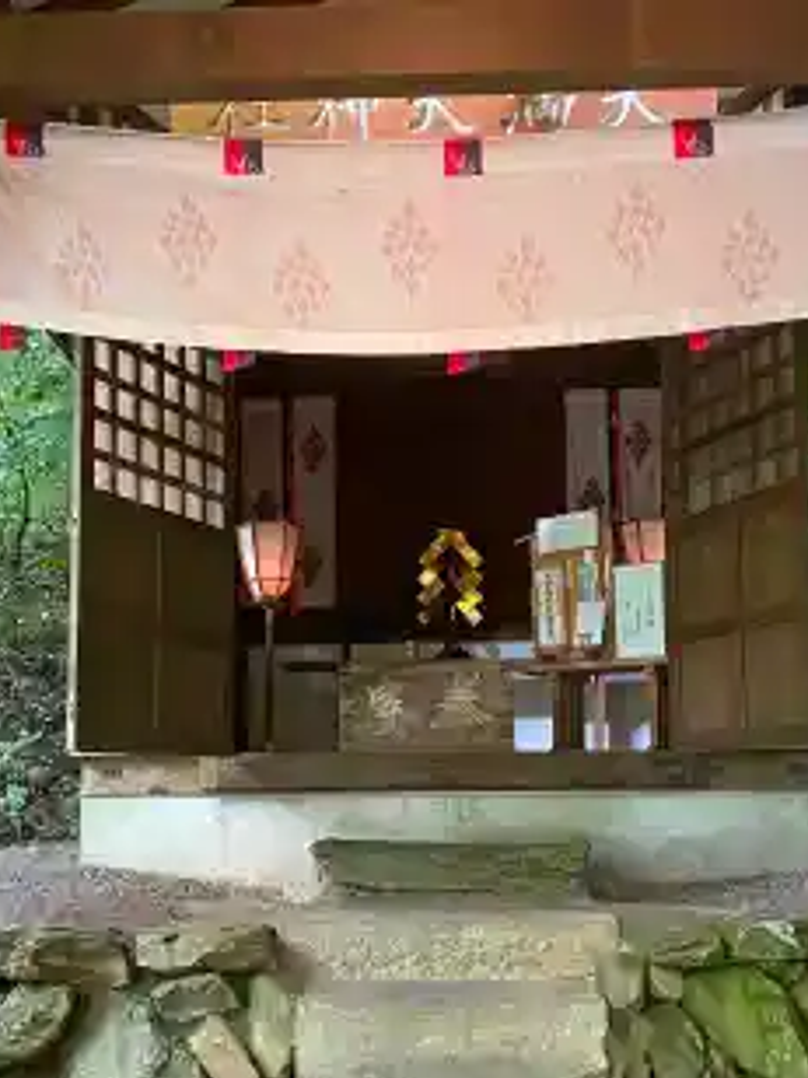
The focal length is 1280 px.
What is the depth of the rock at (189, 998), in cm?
394.3
